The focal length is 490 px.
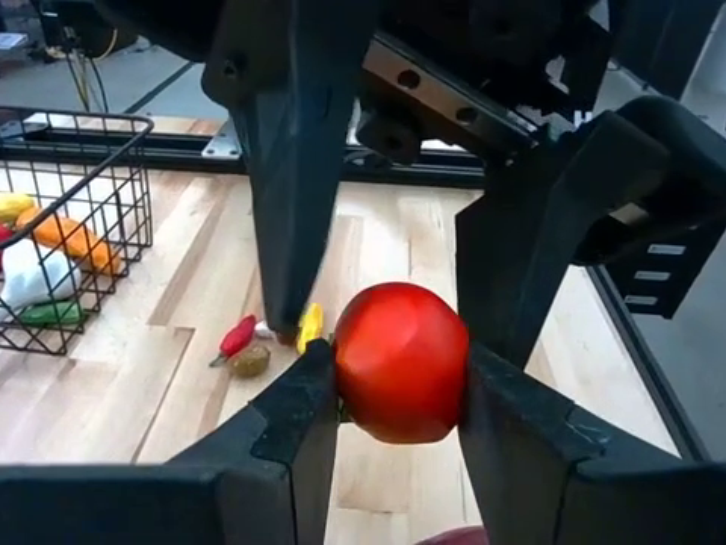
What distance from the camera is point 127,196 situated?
572 millimetres

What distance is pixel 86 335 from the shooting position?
1.289 ft

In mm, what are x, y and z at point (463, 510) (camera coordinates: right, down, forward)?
(61, 145, 296)

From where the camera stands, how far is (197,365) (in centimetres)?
37.5

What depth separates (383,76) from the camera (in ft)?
0.451

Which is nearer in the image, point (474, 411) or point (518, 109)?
point (474, 411)

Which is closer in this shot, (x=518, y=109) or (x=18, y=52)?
(x=518, y=109)

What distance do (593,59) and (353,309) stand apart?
0.353 feet

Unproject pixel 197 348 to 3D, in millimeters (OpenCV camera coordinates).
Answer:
(-133, 61, 389)

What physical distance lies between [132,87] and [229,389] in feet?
11.256

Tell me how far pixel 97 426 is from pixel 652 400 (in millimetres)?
403

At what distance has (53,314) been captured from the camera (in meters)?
0.393

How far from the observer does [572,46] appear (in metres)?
0.140

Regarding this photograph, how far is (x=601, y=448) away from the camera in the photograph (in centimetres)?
6.2

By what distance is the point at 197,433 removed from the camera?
1.076ft

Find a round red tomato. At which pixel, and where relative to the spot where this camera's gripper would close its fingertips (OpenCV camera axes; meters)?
(403, 364), offset (0.000, -0.003, -0.017)

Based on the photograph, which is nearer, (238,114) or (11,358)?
(238,114)

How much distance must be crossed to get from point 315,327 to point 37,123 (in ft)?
1.898
